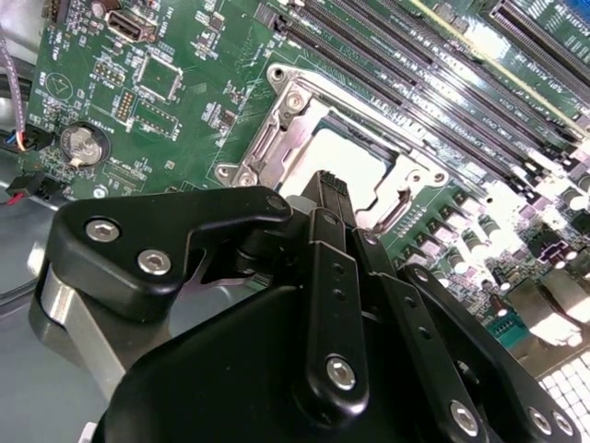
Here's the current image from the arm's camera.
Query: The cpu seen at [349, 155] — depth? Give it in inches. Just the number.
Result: 7
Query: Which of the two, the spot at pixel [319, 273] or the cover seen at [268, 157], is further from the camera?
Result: cover seen at [268, 157]
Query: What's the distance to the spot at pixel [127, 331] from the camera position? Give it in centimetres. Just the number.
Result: 7
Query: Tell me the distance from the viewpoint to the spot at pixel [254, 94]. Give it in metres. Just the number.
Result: 0.17
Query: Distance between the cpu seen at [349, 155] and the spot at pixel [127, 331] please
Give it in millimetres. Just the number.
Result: 128
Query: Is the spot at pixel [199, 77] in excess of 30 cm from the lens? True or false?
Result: false
